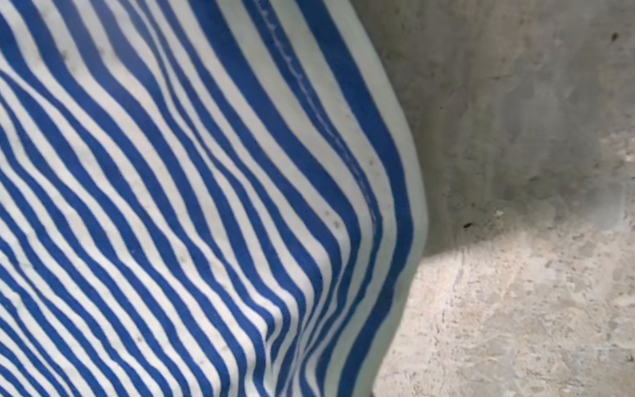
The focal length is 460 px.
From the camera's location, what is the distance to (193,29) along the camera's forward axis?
10.6cm

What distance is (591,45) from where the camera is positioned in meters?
0.087

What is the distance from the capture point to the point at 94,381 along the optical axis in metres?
0.177

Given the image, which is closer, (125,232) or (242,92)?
(242,92)

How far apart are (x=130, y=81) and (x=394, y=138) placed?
0.221 ft

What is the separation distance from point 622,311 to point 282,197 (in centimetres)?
9.1

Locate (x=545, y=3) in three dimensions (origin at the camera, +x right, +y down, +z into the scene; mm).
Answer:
(46, -37, 87)

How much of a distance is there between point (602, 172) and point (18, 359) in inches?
7.98

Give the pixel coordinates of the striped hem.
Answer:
(370,331)

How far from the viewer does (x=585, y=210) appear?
0.334ft

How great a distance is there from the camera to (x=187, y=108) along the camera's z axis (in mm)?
117

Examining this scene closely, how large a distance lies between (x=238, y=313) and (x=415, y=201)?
0.066 m

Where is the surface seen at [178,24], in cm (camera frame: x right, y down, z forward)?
(-3.1, -3.7, 10.7)

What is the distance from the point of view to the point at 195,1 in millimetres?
103

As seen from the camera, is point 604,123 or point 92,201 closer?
point 604,123

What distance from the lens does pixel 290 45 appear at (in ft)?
0.339

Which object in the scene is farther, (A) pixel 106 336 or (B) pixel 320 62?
(A) pixel 106 336

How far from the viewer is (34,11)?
0.381 feet
